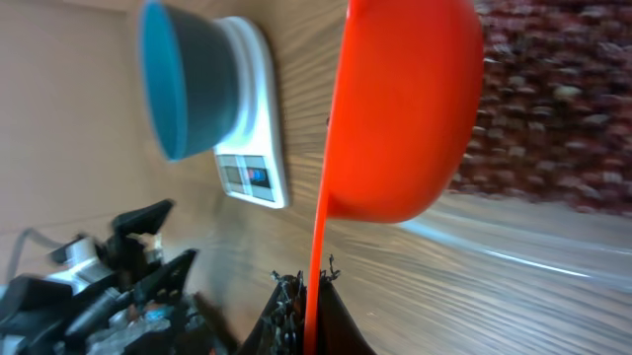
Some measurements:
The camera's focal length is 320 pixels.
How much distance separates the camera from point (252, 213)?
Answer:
45.3cm
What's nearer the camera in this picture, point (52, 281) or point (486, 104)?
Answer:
point (486, 104)
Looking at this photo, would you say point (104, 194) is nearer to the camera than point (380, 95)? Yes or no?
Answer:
no
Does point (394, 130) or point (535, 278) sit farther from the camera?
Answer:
point (535, 278)
